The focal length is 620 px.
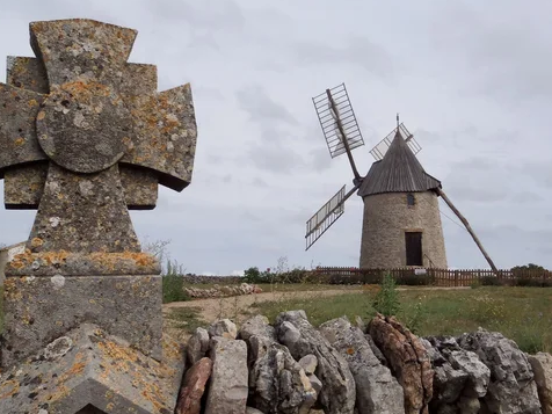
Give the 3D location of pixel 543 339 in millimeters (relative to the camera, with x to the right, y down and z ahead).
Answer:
(4457, 2204, 10278)

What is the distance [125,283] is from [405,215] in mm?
27685

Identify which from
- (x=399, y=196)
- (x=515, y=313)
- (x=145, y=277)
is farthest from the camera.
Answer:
(x=399, y=196)

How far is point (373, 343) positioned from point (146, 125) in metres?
2.45

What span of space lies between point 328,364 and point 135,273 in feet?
4.84

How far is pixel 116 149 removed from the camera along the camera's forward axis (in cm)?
450

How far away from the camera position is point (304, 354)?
14.5ft

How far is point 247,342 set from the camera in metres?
4.46

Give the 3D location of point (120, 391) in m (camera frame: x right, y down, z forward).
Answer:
(-0.90, 1.06, 3.58)

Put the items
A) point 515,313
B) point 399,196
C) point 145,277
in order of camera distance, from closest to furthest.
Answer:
point 145,277
point 515,313
point 399,196

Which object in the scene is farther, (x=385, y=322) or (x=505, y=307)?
(x=505, y=307)

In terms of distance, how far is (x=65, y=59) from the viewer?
4.56m

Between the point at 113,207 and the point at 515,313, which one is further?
the point at 515,313

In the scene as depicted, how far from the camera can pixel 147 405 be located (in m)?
3.63

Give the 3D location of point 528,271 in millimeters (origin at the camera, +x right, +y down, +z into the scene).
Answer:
(12432, 3200, 30312)

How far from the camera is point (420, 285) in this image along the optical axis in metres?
28.5

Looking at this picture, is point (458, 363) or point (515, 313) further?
point (515, 313)

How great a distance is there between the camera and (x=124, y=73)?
4755 mm

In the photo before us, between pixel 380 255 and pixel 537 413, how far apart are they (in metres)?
26.6

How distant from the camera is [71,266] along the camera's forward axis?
4.17 metres

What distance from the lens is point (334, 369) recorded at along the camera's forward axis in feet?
13.9

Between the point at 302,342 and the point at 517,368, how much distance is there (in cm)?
178

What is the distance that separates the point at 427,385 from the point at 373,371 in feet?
1.57
